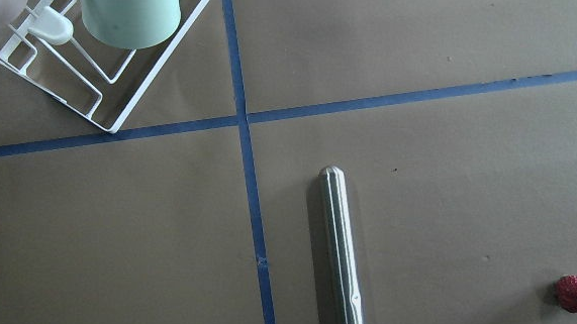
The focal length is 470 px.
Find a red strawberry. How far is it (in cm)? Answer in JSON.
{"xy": [565, 294], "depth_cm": 40.7}
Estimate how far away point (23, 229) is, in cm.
43.0
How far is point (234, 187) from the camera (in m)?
0.44
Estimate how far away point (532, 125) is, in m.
0.44
